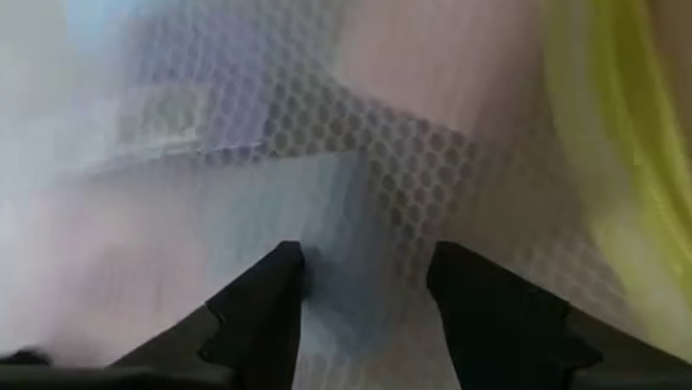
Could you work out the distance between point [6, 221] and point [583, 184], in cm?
18.4 centimeters
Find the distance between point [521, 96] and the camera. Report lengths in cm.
11.0 centimeters
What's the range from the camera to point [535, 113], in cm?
11.0 centimeters
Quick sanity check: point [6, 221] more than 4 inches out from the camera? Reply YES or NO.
YES
